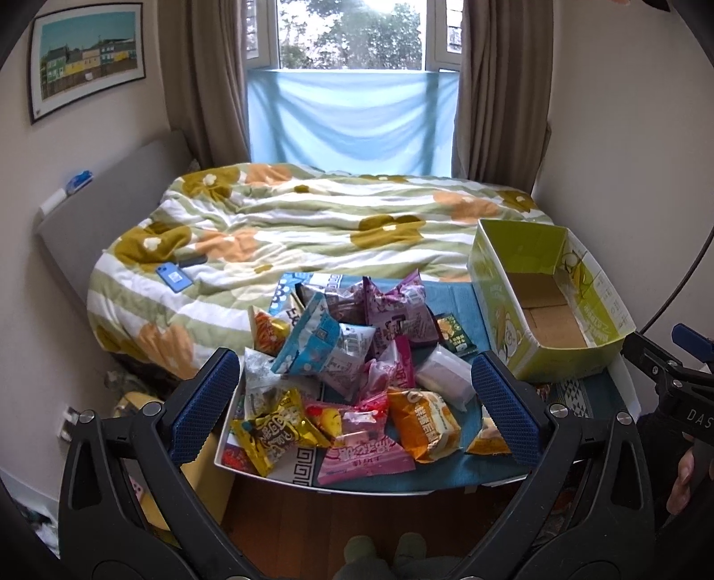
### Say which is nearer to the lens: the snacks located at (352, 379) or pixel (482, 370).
pixel (482, 370)

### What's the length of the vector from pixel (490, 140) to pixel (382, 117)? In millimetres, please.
610 millimetres

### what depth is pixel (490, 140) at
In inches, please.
49.1 inches

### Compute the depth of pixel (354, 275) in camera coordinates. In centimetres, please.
78.7 centimetres

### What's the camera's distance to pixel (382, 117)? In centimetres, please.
135.4 centimetres

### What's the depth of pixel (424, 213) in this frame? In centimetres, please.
101.9 centimetres

